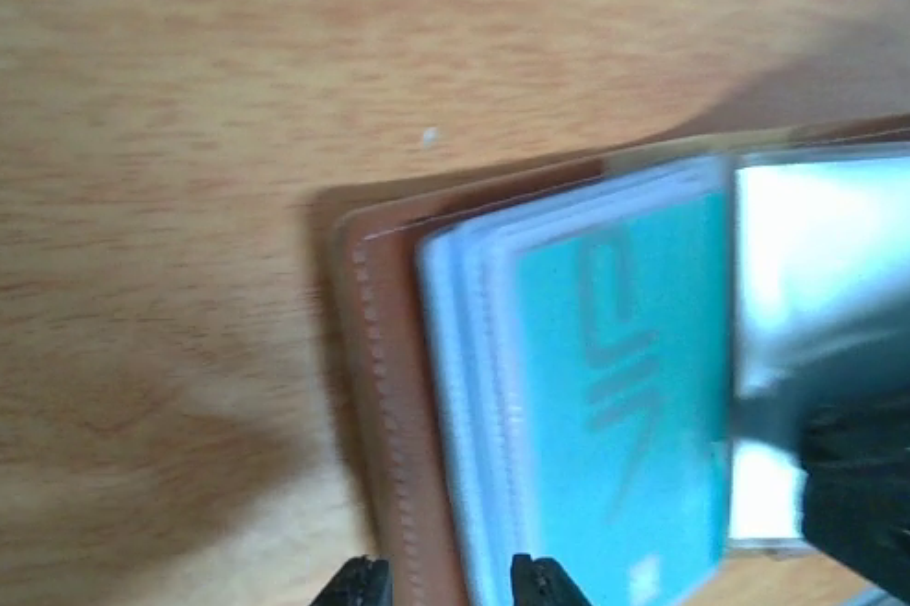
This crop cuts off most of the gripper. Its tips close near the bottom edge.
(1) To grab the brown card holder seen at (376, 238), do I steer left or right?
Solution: left
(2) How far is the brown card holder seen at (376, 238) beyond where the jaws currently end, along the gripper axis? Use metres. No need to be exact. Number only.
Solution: 0.03
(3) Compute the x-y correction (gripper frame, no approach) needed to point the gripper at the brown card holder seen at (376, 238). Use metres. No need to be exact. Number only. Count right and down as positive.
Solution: -0.01, -0.04
